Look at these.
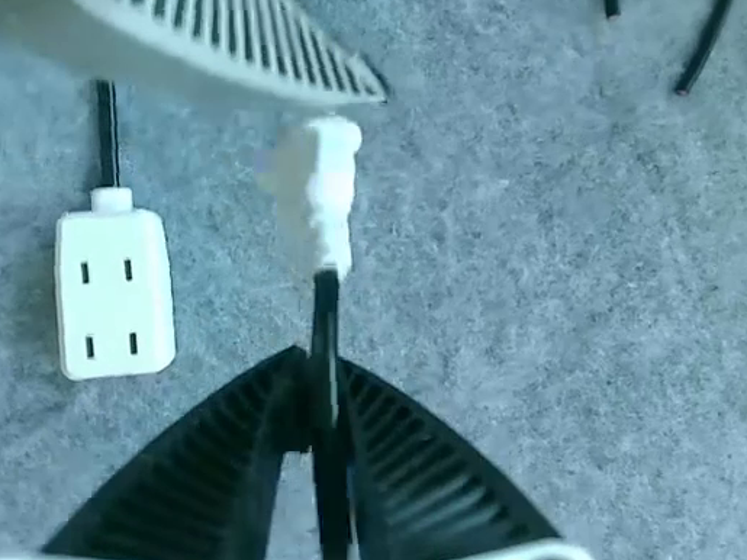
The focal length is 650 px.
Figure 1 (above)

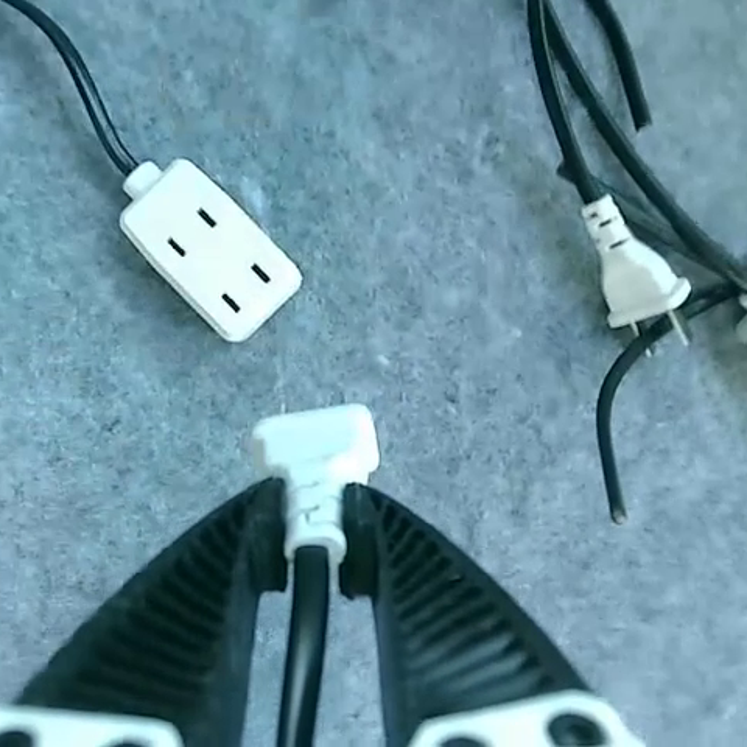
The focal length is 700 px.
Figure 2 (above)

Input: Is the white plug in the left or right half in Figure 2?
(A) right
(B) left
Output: (B) left
